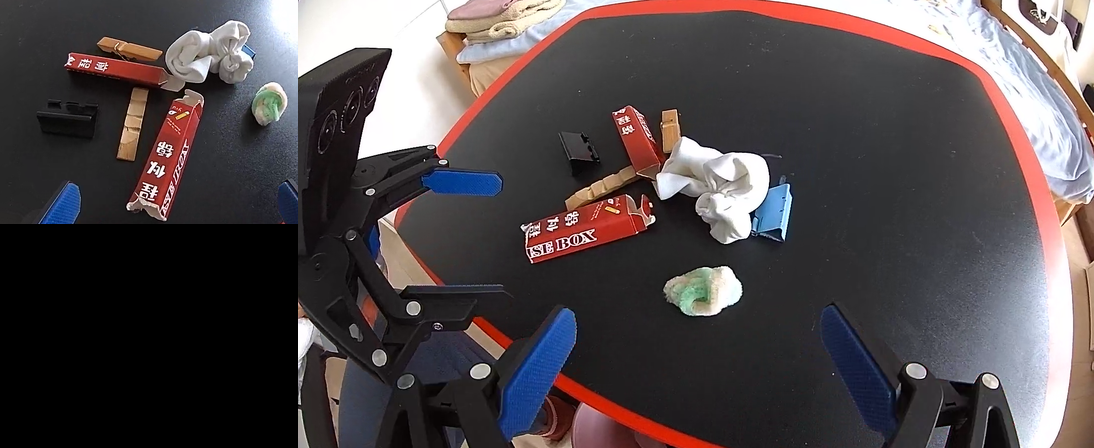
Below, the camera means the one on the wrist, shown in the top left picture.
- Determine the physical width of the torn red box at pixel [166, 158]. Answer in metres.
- 0.024 m
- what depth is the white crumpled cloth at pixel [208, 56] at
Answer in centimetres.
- 18.0 cm
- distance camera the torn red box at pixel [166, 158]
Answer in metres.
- 0.147 m
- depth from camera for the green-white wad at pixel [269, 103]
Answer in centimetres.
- 18.1 cm
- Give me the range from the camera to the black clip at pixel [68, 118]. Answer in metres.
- 0.149 m
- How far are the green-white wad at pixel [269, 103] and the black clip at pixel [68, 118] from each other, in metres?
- 0.146 m
